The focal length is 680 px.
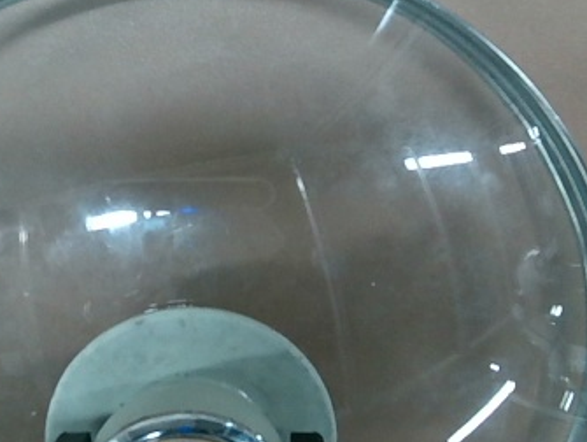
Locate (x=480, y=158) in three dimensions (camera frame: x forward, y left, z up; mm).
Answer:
(202, -54, 18)

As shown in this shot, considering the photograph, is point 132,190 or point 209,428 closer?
point 209,428

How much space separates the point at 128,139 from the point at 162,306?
0.053 m

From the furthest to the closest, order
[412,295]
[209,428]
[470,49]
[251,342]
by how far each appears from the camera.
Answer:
[412,295] → [470,49] → [251,342] → [209,428]

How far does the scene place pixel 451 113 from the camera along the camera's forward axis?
199 mm

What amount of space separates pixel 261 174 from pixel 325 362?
61 mm

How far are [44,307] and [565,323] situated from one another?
0.158 metres

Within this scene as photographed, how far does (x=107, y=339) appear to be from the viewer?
0.155 meters

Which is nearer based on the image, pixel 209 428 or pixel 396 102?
pixel 209 428

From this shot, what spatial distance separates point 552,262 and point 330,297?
0.216 ft

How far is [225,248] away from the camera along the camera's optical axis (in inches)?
8.08

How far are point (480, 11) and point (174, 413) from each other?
144 mm

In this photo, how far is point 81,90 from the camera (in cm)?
19.1

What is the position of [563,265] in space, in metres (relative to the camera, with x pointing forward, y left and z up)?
(0.207, -0.079, -0.013)

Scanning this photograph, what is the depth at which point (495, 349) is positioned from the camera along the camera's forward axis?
0.707 ft

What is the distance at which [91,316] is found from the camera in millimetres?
205

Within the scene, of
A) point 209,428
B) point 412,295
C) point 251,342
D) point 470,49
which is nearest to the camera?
point 209,428

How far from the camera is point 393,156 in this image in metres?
0.203

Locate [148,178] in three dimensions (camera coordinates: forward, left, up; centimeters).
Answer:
(20.0, 4.4, 1.3)

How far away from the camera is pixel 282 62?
0.195 meters

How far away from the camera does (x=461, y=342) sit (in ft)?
0.706

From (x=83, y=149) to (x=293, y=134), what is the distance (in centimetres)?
6.2

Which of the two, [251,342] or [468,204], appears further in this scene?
[468,204]
